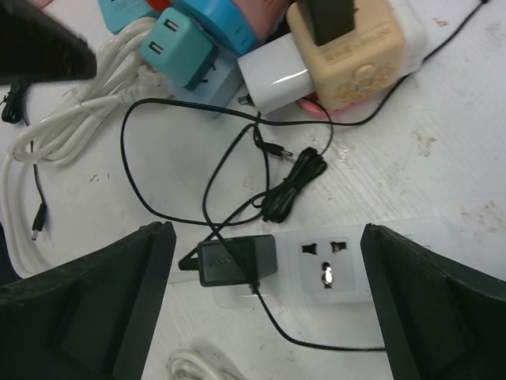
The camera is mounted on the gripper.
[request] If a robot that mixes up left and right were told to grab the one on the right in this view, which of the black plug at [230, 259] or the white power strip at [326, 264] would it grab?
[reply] The black plug.
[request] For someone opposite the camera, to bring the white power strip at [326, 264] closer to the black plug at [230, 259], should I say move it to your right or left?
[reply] Right.
